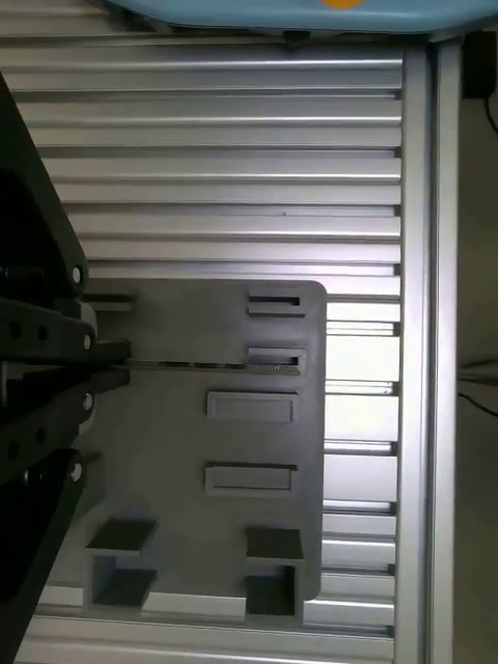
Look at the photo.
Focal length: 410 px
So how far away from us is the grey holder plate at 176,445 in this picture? 26.9 cm
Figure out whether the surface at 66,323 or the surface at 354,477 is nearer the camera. the surface at 66,323
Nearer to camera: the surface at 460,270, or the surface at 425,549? the surface at 425,549
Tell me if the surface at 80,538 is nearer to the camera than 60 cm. yes
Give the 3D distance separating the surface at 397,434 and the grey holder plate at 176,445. 14.7 cm
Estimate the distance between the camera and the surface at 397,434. 27.1 cm
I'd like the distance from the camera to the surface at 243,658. 27.2 cm
